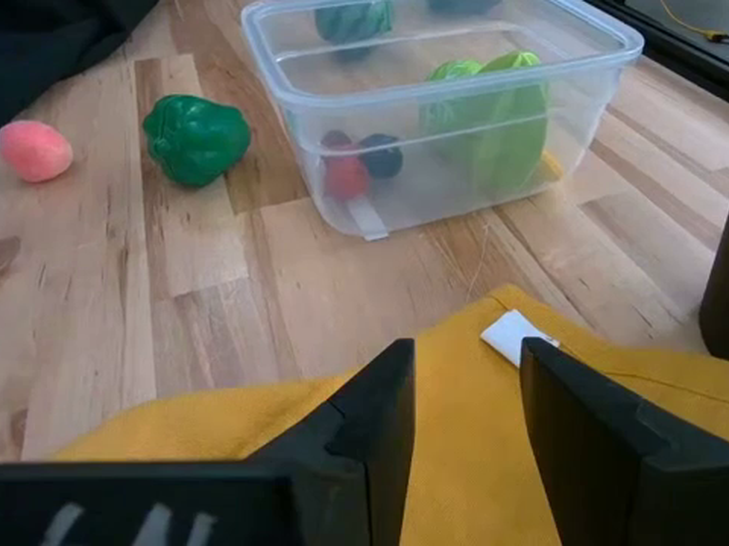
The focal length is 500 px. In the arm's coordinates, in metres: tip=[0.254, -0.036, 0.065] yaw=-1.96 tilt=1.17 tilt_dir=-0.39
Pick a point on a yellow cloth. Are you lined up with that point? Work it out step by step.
Yellow cloth: pixel (476, 498)
Going straight down, the gripper lands at: (454, 498)
Error right in the image ≈ 0.006 m
Error up in the image ≈ 0.000 m
Image right, in the arm's axes = (cos(yaw), sin(yaw)) = (cos(-1.96), sin(-1.96)) = (-0.379, -0.925)
Image up, in the arm's axes = (-sin(yaw), cos(yaw)) = (0.925, -0.379)
Move = error right · image right + error up · image up = 0.006 · (-0.379, -0.925) + 0.000 · (0.925, -0.379) = (-0.002, -0.006) m
Goal = tip + move = (0.254, -0.036) + (-0.002, -0.006) = (0.252, -0.042) m
Length of the move = √((-0.002)² + (-0.006)²) = 0.006 m
Lined up (within 0.02 m)? 0.006 < 0.02, so yes
